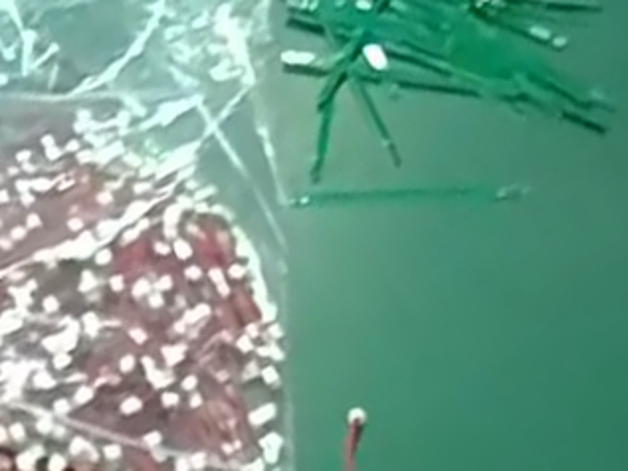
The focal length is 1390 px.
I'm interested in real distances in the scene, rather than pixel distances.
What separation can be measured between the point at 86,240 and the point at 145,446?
7.6 centimetres

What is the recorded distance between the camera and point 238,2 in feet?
1.76

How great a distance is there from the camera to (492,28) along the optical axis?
545 millimetres

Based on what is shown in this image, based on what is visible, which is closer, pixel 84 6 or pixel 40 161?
pixel 40 161

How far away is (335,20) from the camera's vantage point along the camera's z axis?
541 mm

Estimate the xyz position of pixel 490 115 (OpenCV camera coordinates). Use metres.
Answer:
(0.064, -0.043, 0.510)

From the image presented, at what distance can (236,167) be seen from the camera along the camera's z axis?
48.2cm

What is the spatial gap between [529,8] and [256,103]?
0.416 feet

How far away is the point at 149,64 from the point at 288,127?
2.23 inches

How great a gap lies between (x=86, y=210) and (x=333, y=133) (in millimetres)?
104

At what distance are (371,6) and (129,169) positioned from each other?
141mm

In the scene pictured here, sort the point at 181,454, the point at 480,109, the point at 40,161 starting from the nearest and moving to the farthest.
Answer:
1. the point at 181,454
2. the point at 40,161
3. the point at 480,109

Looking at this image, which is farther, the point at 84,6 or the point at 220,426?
the point at 84,6

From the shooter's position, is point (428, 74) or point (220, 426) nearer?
point (220, 426)

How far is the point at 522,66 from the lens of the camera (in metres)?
0.53

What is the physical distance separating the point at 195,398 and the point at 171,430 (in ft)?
0.04

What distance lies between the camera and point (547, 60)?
1.759 ft

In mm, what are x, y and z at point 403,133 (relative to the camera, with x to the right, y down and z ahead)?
(32, -36, 501)

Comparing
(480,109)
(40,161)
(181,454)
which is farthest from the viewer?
(480,109)

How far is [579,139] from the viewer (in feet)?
1.68

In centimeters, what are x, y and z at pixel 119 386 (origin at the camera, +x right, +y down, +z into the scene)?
(-5.6, 4.4, 39.9)

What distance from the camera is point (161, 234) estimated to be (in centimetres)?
44.0

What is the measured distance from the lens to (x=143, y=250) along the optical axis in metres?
0.43
